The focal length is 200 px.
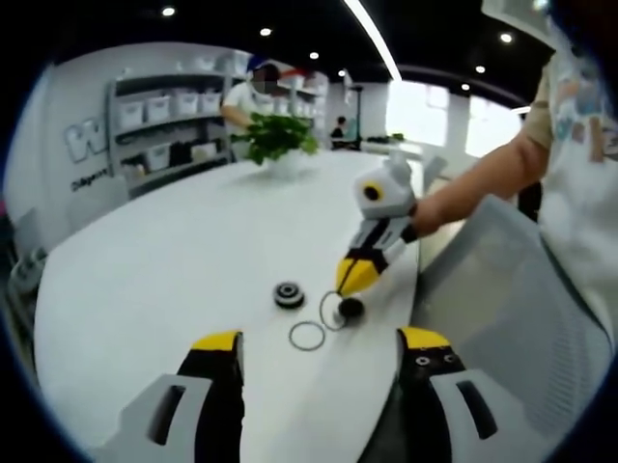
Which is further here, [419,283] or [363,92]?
[363,92]

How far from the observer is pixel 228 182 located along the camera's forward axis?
32.76 inches

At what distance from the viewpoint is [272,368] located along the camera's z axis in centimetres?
19.1

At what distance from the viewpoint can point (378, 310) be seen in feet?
0.874

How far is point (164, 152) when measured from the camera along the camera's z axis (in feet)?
5.321

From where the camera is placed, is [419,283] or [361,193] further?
[419,283]

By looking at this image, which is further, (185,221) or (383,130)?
(383,130)

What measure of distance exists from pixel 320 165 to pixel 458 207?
3.066 ft

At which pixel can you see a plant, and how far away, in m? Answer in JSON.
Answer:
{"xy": [275, 134], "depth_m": 0.735}

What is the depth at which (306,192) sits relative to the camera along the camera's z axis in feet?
2.253

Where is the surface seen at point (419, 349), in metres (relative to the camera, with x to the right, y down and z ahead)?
(0.050, 0.054, 0.079)

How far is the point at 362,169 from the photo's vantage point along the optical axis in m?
1.039

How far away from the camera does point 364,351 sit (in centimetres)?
21.1

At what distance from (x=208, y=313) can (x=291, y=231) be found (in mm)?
256

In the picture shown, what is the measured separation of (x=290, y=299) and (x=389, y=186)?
0.637ft

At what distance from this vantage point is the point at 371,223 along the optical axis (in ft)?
0.938

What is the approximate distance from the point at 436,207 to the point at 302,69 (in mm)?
4486

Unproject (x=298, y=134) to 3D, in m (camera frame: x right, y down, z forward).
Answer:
(-0.067, -0.407, 0.744)
